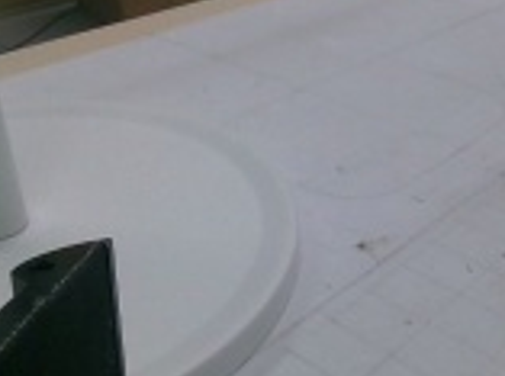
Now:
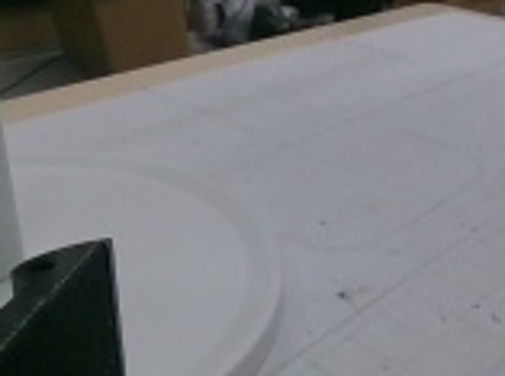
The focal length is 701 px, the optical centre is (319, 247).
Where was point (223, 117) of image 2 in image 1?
[235, 62]
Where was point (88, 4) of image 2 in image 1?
out of view
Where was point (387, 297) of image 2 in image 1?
[409, 247]
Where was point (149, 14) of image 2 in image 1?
out of view
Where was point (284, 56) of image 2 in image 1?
out of view
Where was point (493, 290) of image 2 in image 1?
out of view
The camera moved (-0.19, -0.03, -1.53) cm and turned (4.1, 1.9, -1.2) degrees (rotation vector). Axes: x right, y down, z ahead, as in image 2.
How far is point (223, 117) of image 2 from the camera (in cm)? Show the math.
In image 1: (235, 62)
Lens distortion: small
Without the rotation = (235, 62) rotated by (-4.1, -1.9, 1.2) degrees = (216, 112)
Disparity in x = 216 − 223 = -7 px, too small to triangulate
Depth by eye ≈ 43.3 cm
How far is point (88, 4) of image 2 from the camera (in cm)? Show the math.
In image 1: out of view, so can't triangulate
Depth by eye ≈ 211.5 cm
